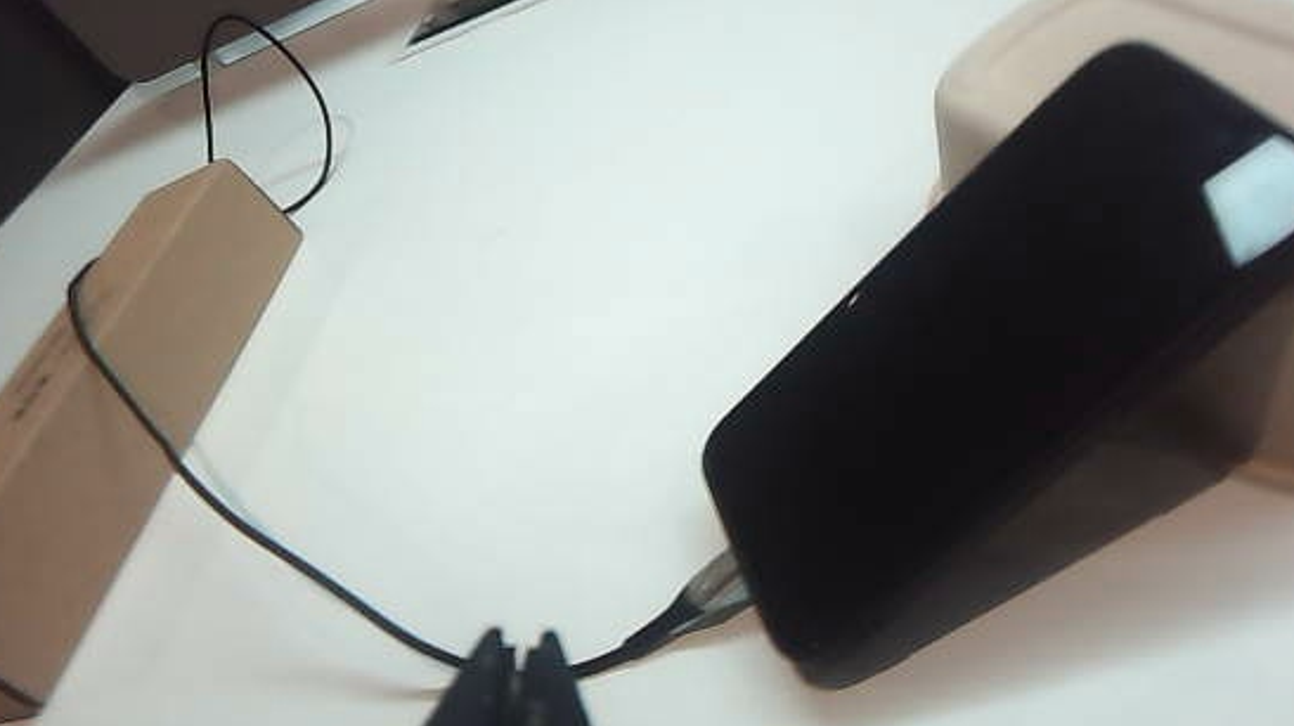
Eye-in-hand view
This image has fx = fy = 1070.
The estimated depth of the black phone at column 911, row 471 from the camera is 257 millimeters.
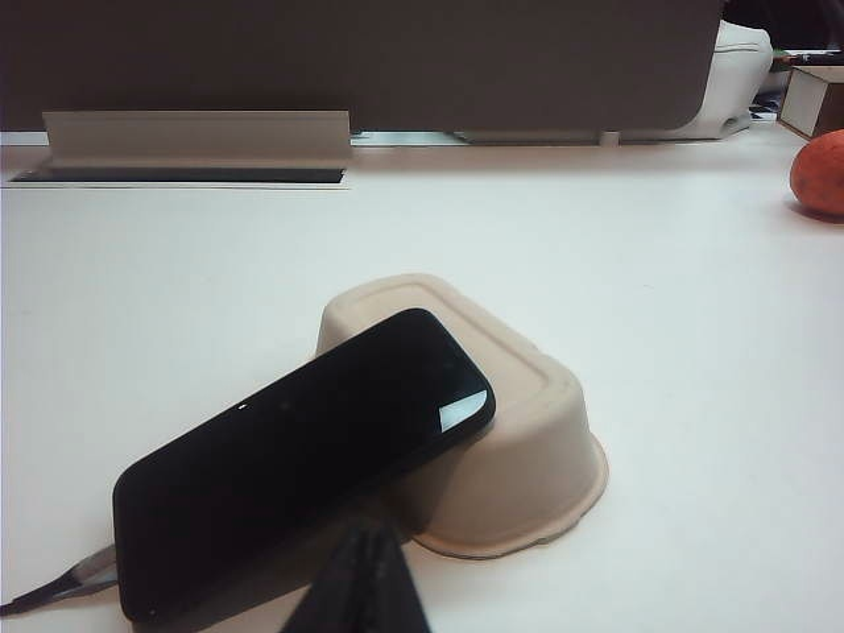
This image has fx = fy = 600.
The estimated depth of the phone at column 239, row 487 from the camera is 245 millimeters.
